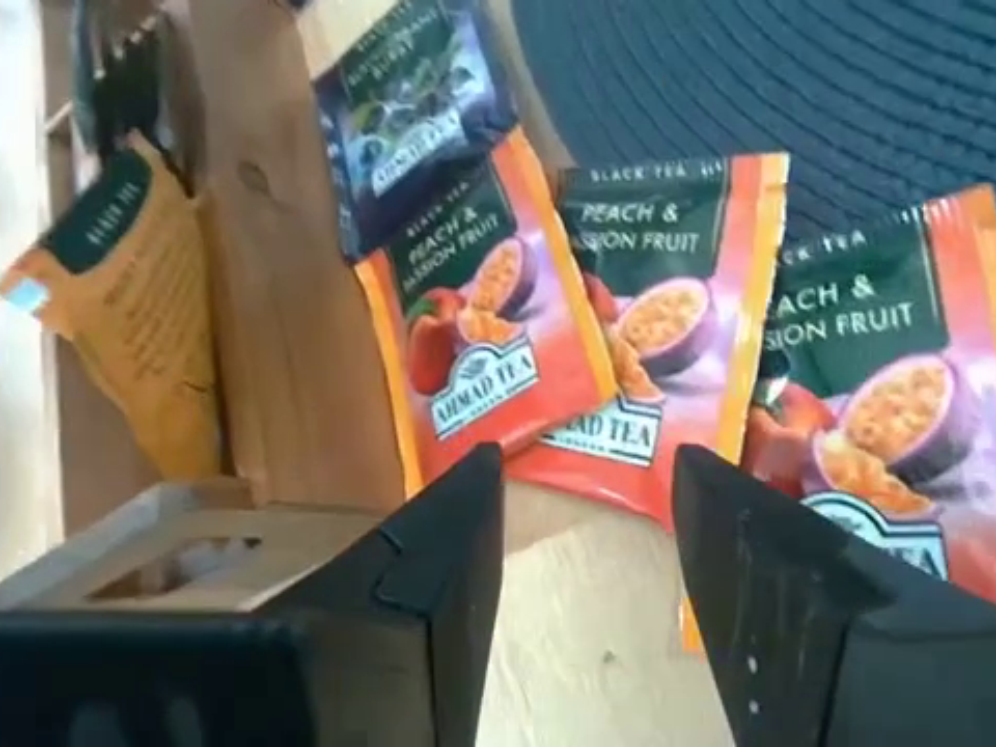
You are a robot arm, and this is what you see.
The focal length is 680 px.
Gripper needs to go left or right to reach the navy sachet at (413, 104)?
left
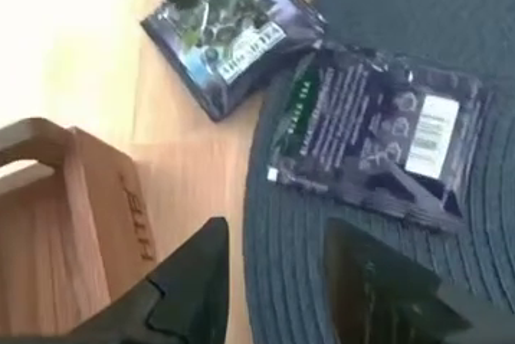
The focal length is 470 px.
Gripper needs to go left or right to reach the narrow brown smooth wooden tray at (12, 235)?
left
